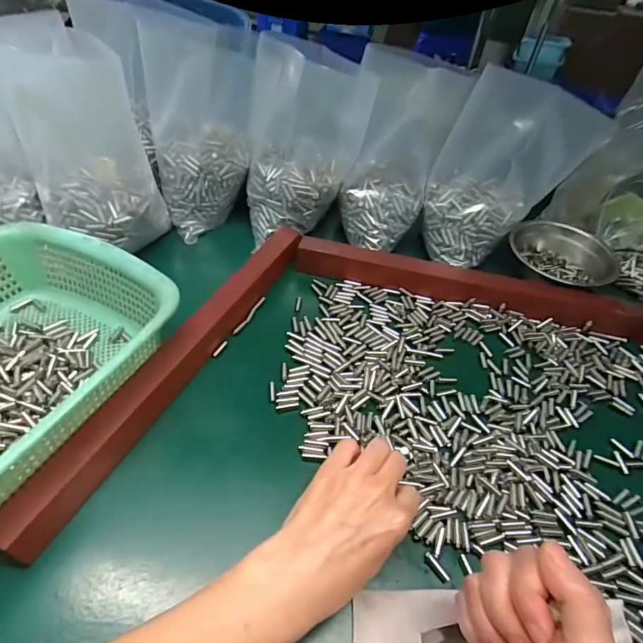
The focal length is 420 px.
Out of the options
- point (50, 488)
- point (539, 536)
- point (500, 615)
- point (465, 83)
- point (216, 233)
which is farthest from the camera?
point (216, 233)

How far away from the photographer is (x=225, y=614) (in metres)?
0.221

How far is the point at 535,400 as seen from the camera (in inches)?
15.75

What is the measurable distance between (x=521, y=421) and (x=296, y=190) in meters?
0.350

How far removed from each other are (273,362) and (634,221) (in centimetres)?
48.0

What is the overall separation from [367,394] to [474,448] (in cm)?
10.2

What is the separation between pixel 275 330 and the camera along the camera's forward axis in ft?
1.454

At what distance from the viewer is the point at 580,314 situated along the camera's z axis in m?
0.480

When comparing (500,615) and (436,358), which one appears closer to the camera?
(500,615)

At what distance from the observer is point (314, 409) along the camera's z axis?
376 millimetres

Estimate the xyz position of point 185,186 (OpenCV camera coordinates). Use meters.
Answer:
(-0.169, -0.168, 0.517)

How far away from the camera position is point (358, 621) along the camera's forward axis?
0.269m

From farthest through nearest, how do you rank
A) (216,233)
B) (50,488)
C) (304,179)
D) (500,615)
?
(216,233) > (304,179) > (50,488) > (500,615)

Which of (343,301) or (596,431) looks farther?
(343,301)

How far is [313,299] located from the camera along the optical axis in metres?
0.481

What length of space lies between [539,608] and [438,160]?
0.438m

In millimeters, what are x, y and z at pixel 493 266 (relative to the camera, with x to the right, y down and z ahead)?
(220, -70, 532)

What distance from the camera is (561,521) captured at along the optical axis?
1.056 ft

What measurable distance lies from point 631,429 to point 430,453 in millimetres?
200

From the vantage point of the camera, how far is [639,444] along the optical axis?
14.70 inches

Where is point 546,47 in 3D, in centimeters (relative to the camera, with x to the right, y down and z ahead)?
(117.8, -143.2, 217.4)

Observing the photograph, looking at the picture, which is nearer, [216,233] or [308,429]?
[308,429]

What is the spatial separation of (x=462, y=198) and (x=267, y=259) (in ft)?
0.794
